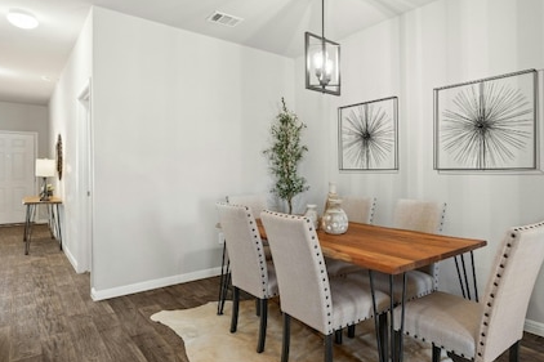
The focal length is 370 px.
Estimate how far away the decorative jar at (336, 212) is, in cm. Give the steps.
Edges: (334, 194), (334, 235)
Actual size ≈ 27.2 cm
Size in the image = 235 - 194 = 41 px
Distance from the camera = focal length · actual size / size in the image = 370 · 27.2 / 41 = 245.5 cm
